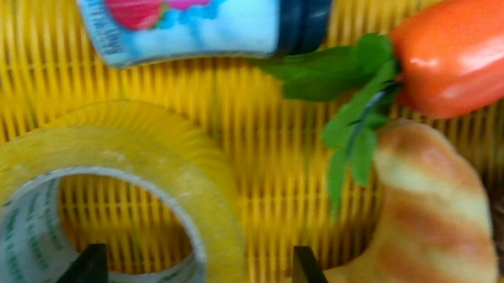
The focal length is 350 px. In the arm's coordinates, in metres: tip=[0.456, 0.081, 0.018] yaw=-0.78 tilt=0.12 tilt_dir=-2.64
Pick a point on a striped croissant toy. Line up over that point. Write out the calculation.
Striped croissant toy: pixel (425, 208)
Spot straight below the gripper: (202, 257)
Error right in the picture ≈ 0.093 m
Error up in the picture ≈ 0.029 m
Picture right, in the arm's axes = (cos(yaw), sin(yaw)) = (cos(-0.78), sin(-0.78)) = (0.711, -0.703)
Picture up, in the arm's axes = (-sin(yaw), cos(yaw)) = (0.703, 0.711)
Move = error right * picture right + error up * picture up = 0.093 * (0.711, -0.703) + 0.029 * (0.703, 0.711) = (0.087, -0.045) m
Goal = tip + move = (0.456, 0.081) + (0.087, -0.045) = (0.543, 0.036) m
Distance to move = sqrt(0.087^2 + (-0.045)^2) = 0.098 m
Lined up already (within 0.02 m)? 0.098 >= 0.02, so no
